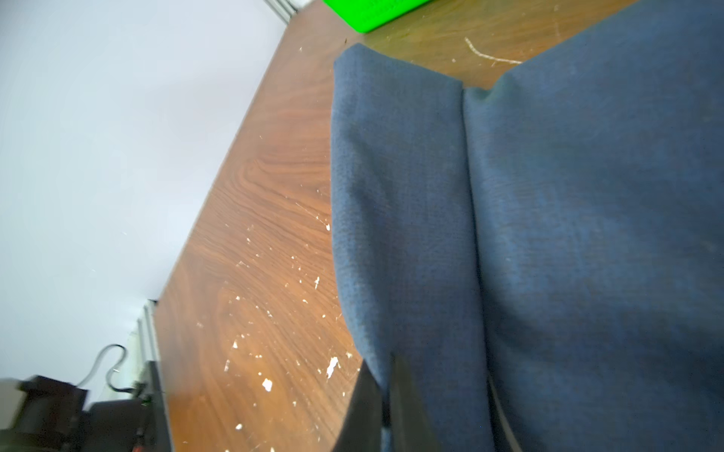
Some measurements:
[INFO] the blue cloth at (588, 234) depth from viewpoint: 9.9cm
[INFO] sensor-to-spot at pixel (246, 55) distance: 59.9cm
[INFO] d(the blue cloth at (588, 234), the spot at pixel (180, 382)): 47.0cm
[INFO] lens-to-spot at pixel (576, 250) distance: 10.0cm
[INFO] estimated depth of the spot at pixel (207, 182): 59.6cm
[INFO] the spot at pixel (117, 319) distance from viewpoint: 55.8cm
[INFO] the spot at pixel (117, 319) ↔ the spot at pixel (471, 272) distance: 76.0cm
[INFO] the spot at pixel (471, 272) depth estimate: 12.3cm
